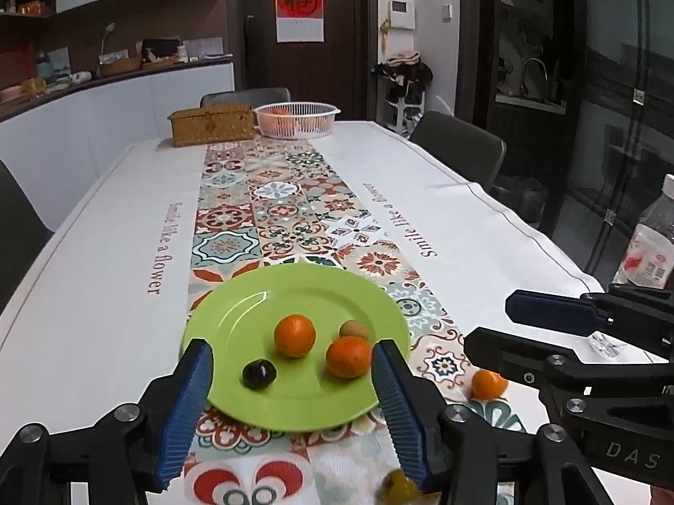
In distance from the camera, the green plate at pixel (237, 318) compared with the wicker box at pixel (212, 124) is closer.
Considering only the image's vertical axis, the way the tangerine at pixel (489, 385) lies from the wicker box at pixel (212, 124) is down.
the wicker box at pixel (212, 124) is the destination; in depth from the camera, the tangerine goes farther
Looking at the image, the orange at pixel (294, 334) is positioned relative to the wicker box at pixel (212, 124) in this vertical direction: down.
